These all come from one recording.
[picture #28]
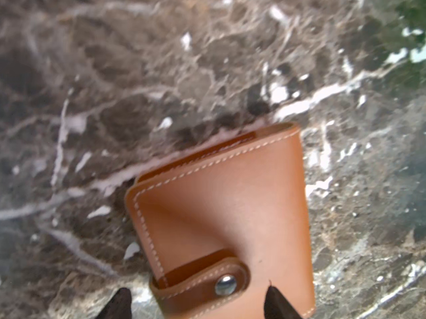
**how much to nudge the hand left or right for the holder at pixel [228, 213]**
right: 15mm

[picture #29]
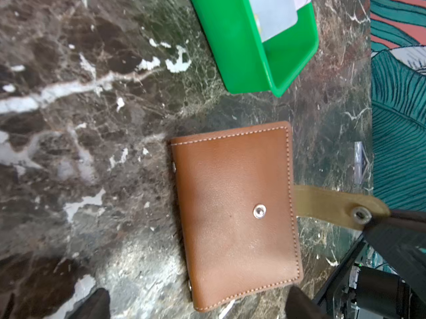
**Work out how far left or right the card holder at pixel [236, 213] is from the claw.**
right: 27mm

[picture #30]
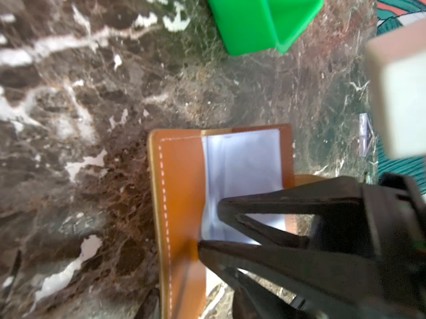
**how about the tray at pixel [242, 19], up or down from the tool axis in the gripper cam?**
up

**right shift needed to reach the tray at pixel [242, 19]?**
yes

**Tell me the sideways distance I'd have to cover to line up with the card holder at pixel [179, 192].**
left: 6mm

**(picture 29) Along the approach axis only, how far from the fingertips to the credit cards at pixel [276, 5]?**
110mm

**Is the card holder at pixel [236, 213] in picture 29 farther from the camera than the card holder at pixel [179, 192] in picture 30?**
yes

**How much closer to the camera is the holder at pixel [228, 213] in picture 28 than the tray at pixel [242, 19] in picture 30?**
44mm

